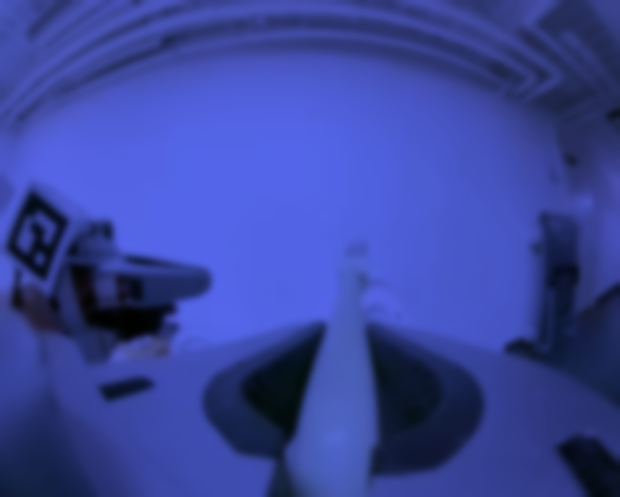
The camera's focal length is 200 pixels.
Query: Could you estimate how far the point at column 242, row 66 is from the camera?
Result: 1076 mm
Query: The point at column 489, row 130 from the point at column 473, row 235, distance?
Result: 899 mm
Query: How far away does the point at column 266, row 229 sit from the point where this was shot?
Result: 1095 mm
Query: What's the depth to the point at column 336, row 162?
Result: 1072 mm
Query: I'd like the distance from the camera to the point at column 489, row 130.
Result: 1022 mm
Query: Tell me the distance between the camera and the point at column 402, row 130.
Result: 1050 mm
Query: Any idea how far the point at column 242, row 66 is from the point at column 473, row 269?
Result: 2128 mm
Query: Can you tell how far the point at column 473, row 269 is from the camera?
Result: 1072 mm
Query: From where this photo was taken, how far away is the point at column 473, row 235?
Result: 1062 mm
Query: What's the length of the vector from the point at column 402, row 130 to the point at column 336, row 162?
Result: 503 mm
